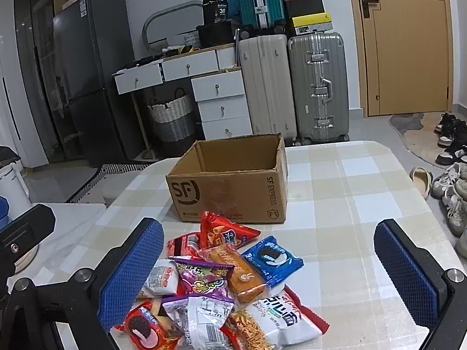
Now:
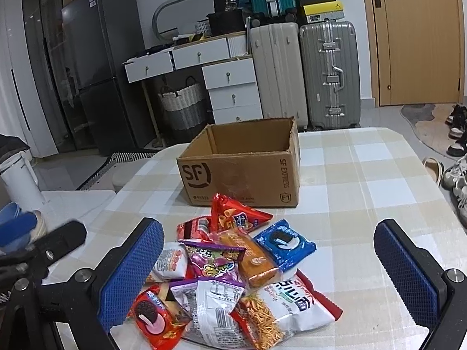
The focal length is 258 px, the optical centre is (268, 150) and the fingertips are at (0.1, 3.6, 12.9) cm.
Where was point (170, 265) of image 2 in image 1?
[161, 282]
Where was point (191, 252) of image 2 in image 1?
[182, 269]
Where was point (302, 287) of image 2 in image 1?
[289, 302]
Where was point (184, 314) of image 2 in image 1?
[176, 329]
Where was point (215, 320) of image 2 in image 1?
[206, 335]
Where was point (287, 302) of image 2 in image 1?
[275, 317]
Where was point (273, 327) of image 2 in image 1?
[262, 341]
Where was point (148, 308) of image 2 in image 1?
[142, 323]
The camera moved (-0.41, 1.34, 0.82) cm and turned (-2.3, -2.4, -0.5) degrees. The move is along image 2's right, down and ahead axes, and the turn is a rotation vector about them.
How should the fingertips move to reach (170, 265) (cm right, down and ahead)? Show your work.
Match in image 1: (161, 282)
Lens distortion: too large to triangulate
Depth by eye: about 29.8 cm
Right of the camera: about -13.0 cm
Down from the camera: about 15.2 cm
Offset = (right, down, depth) - fingertips = (-13.0, 15.2, 29.8) - (0.1, 3.6, 12.9) = (-13.1, 11.6, 16.9) cm
Between the fingers? no
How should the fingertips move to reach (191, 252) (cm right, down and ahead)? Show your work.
Match in image 1: (182, 269)
Lens distortion: too large to triangulate
Depth by eye: about 31.4 cm
Right of the camera: about -10.2 cm
Down from the camera: about 13.5 cm
Offset = (right, down, depth) - fingertips = (-10.2, 13.5, 31.4) - (0.1, 3.6, 12.9) = (-10.3, 9.9, 18.5) cm
Between the fingers? no
